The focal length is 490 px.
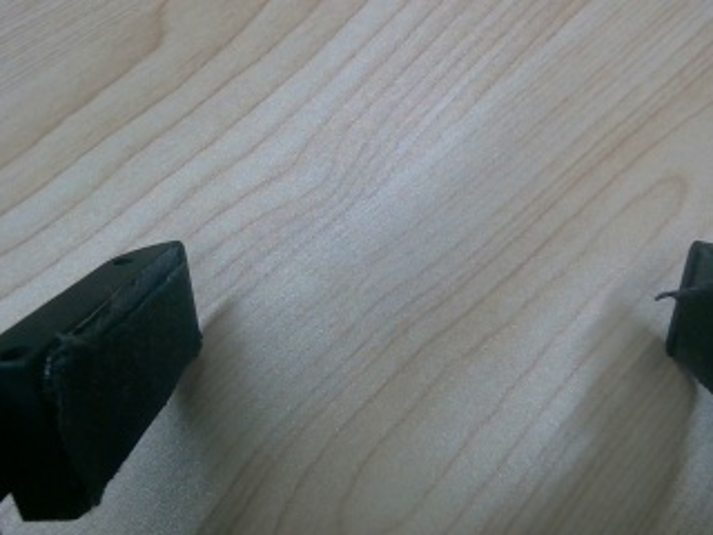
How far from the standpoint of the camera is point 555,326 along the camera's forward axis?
97mm

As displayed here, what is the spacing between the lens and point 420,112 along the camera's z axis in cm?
11.9

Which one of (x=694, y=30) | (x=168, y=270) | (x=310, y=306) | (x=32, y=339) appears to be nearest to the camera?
(x=32, y=339)

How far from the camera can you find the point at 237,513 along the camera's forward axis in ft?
0.29

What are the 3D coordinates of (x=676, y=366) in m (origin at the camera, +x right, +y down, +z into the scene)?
(0.065, 0.020, 0.092)

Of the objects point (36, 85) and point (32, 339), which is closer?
point (32, 339)

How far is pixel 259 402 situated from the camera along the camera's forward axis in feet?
0.32

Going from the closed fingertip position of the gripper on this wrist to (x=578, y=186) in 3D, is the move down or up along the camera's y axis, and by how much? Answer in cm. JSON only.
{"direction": "up", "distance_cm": 2.1}

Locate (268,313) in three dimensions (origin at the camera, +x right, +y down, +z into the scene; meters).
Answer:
(-0.018, 0.010, 0.103)

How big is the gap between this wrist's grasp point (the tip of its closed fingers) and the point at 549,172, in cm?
3.6

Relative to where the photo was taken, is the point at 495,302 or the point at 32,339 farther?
the point at 495,302

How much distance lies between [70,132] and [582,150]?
124 mm

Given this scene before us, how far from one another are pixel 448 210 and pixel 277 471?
64 millimetres

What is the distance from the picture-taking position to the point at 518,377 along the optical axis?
3.70 inches

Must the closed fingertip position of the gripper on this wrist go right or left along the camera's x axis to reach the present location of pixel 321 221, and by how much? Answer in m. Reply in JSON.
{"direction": "left", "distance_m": 0.027}

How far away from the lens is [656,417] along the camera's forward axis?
0.292 feet

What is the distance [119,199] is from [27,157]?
0.03 m

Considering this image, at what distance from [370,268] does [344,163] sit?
0.090 ft

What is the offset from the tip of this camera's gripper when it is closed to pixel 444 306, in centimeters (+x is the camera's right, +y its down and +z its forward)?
(-0.1, 0.6, -1.0)

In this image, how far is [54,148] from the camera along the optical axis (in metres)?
0.12

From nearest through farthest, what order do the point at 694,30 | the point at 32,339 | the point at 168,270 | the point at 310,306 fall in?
the point at 32,339
the point at 168,270
the point at 310,306
the point at 694,30

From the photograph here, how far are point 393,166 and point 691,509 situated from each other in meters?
0.09

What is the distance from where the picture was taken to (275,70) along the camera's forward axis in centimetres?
12.7

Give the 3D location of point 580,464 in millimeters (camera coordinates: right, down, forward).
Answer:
(42, 37, 87)

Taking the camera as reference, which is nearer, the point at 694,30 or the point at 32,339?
the point at 32,339

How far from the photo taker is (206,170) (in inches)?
4.59

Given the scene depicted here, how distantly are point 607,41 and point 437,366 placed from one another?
0.326ft
